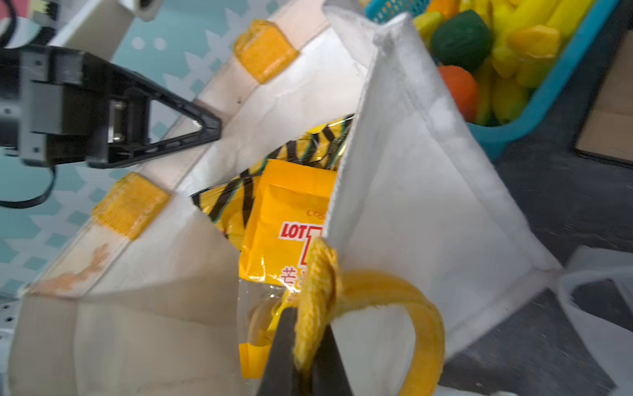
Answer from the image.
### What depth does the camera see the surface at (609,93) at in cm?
28.9

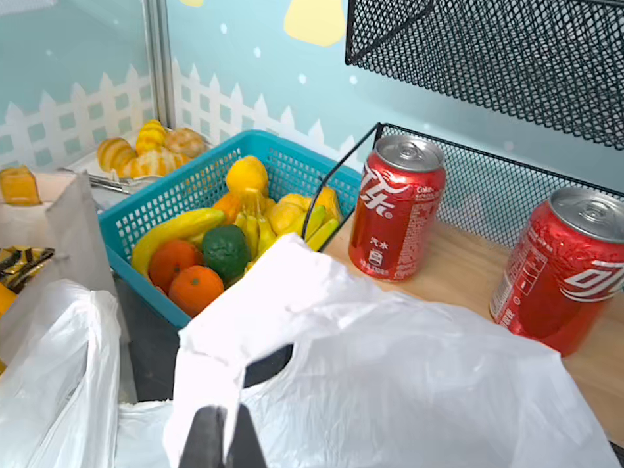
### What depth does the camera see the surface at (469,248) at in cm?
48.5

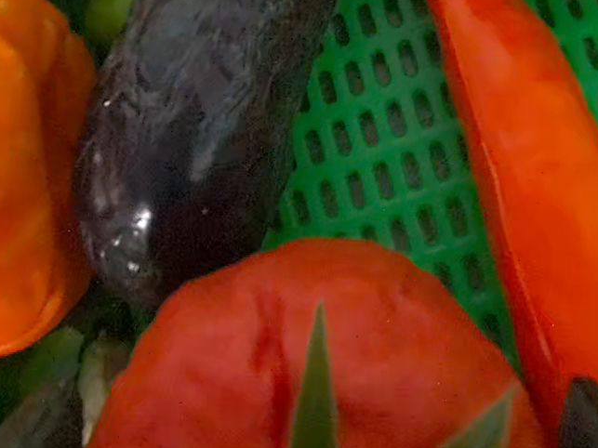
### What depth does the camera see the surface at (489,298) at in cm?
13.9

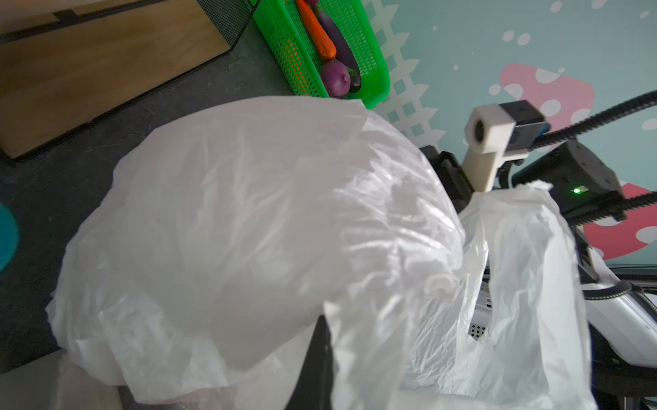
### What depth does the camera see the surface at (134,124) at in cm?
28.5

